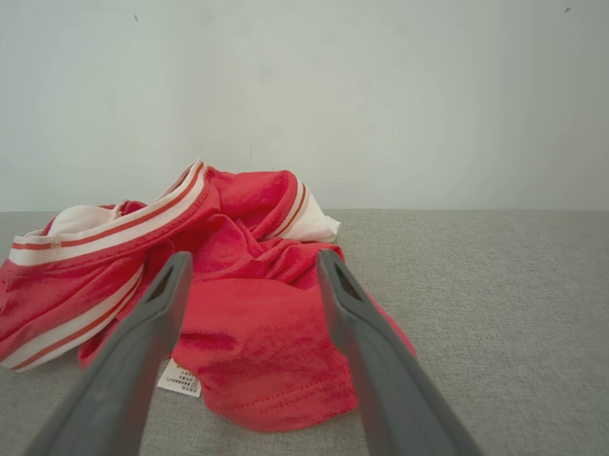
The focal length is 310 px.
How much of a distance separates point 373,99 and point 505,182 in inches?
9.43

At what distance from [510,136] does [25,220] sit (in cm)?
70.9

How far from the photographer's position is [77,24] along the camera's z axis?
468mm

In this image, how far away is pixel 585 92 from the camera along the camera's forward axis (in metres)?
0.46

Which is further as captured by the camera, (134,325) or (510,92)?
(510,92)

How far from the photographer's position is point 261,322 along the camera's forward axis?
0.484ft

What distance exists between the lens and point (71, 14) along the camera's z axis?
1.518 ft

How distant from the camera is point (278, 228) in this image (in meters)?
0.25

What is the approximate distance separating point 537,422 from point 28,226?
0.53 m

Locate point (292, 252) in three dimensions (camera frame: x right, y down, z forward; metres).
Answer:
(-0.009, 0.017, 0.218)

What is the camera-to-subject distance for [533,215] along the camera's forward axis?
0.36 m

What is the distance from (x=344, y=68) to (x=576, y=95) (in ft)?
1.03

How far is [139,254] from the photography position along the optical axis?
0.608 ft

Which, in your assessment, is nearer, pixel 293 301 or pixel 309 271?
pixel 293 301

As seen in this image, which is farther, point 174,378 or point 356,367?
point 174,378

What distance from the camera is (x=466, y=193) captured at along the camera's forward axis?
529 millimetres

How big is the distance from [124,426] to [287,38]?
509 mm

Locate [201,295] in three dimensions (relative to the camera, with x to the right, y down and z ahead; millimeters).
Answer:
(-59, 38, 170)

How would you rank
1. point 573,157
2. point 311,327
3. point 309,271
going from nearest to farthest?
point 311,327
point 309,271
point 573,157

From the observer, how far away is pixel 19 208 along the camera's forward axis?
631mm

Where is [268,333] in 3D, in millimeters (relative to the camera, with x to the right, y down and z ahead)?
(-17, 50, 145)

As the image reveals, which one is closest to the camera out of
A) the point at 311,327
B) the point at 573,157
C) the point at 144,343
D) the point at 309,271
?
the point at 144,343

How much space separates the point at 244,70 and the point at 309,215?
325 millimetres
